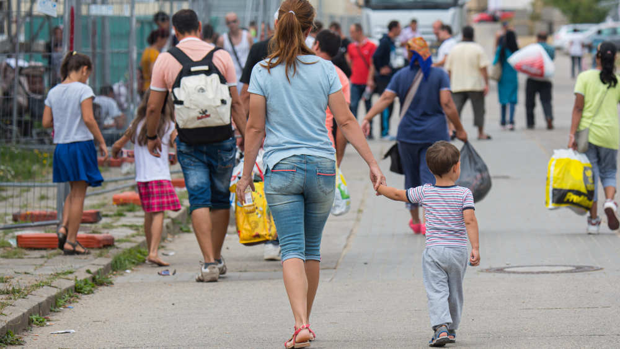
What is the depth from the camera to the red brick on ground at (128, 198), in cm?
2095.3
